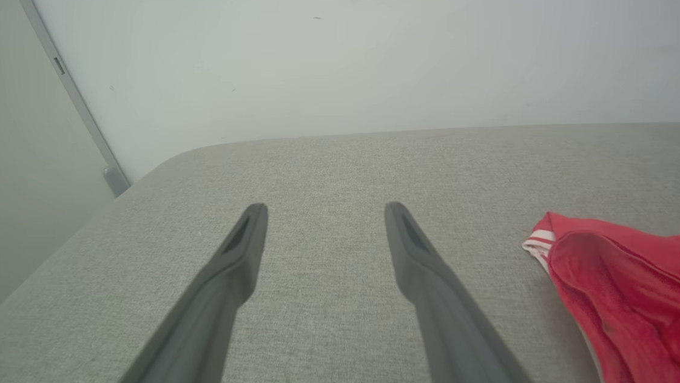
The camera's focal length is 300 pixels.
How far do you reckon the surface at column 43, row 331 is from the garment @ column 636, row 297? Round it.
0.42 metres
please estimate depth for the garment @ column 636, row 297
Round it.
0.16 metres
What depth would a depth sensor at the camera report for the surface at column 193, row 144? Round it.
0.77 metres
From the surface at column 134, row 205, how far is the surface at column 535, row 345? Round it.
0.44 metres
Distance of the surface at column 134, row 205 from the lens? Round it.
0.38 metres
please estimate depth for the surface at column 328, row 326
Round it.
0.20 metres
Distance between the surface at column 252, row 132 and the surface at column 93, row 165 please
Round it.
0.45 metres
